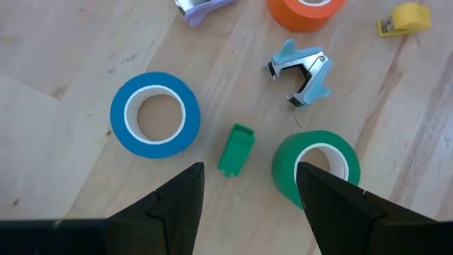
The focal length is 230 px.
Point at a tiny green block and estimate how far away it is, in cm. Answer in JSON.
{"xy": [236, 149], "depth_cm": 16.9}
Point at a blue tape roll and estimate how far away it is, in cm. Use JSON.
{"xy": [155, 114], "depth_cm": 18.5}
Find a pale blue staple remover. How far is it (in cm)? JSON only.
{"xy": [301, 69], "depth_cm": 18.6}
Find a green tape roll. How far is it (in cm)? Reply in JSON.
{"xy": [286, 164], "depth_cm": 17.0}
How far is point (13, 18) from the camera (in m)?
0.179
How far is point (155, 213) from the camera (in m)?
0.061
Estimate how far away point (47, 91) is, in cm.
17.8
